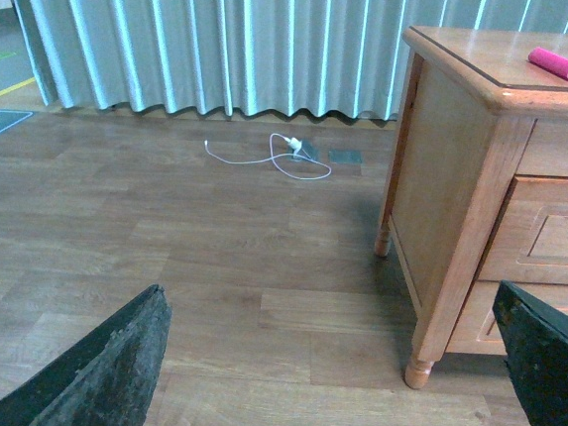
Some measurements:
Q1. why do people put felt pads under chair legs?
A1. they keep the legs from scratching the floor and make the chair quieter to move.

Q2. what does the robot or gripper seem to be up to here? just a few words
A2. unclear, nothing is being held

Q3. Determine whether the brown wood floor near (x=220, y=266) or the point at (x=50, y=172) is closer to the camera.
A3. The brown wood floor near (x=220, y=266)

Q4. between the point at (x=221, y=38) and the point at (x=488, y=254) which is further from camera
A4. The point at (x=221, y=38)

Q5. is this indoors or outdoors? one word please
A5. indoors

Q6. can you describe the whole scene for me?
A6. it's an indoor room with wood-look flooring and a pale blue pleated curtain across the back. a wooden piece of furniture with drawers stands on the right with something pink on top, and a white cable lies on the floor near some floor plates. two dark gripper fingers poke in at the bottom corners.

